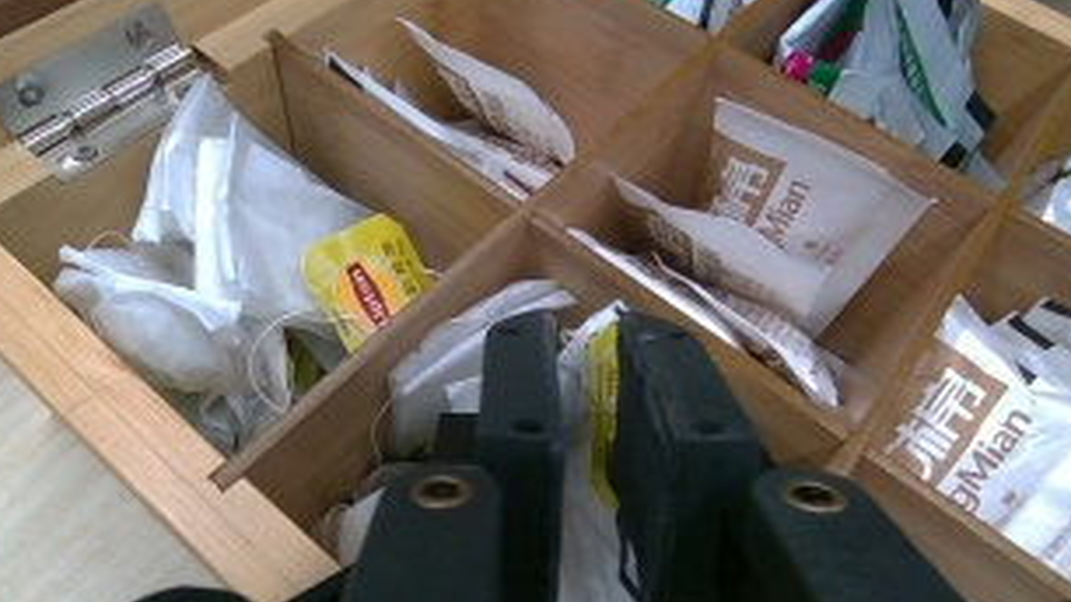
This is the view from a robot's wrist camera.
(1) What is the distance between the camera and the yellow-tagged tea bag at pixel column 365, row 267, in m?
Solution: Approximately 0.149 metres
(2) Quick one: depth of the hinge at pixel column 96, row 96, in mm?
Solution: Approximately 148 millimetres
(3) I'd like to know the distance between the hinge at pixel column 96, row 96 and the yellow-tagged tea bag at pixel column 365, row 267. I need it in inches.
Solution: Approximately 2.5 inches
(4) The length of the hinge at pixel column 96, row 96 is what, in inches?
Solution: Approximately 1.4 inches
